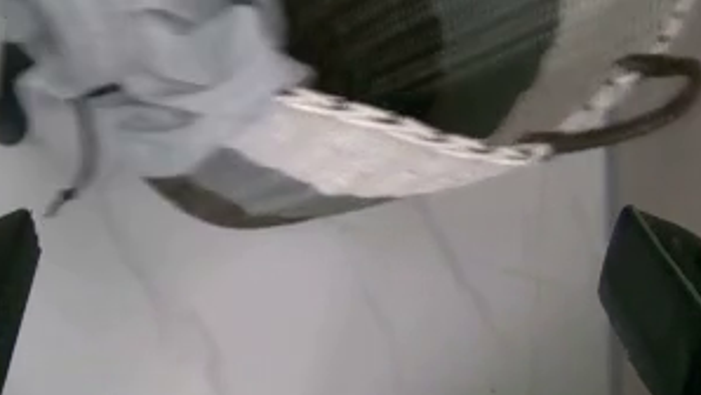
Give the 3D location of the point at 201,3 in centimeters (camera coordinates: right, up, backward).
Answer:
(-7.0, 8.9, -35.3)

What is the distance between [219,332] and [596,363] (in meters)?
0.610

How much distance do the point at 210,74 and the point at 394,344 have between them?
2.164 ft

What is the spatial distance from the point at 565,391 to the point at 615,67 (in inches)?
25.34

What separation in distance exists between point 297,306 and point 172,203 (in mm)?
195

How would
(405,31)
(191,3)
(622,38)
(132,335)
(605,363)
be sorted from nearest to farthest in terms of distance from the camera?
1. (191,3)
2. (622,38)
3. (132,335)
4. (405,31)
5. (605,363)

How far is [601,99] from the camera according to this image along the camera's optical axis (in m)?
0.556

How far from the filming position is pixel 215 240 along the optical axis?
857 mm

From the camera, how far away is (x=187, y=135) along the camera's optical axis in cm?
40.5

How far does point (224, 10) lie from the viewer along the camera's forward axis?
366 millimetres

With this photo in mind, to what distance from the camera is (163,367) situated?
0.796m

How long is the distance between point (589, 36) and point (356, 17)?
31.0cm

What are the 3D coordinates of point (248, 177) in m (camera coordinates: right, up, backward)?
(-0.083, 0.015, -0.602)

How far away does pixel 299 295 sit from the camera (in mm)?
905

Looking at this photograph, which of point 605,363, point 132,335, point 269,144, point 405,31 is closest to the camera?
point 269,144

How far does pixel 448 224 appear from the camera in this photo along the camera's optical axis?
1051mm

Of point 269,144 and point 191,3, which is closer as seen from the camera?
point 191,3

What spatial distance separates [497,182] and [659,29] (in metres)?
0.506

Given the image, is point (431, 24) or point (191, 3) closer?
point (191, 3)

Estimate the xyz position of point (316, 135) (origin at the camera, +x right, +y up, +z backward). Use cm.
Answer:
(-2.3, 3.8, -47.8)

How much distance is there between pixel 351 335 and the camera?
0.935m

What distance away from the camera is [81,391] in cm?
74.4
